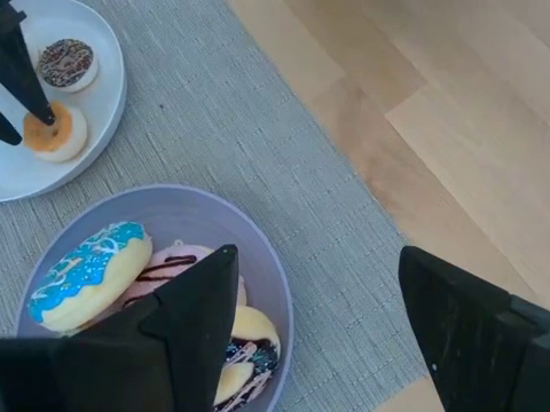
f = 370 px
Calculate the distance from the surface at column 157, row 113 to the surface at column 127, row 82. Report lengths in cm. About 4.6 cm.
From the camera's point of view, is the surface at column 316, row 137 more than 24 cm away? Yes
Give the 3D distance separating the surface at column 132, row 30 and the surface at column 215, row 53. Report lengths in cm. I'd say 9.0 cm.
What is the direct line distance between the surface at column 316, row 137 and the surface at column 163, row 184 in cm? approx 12.7 cm
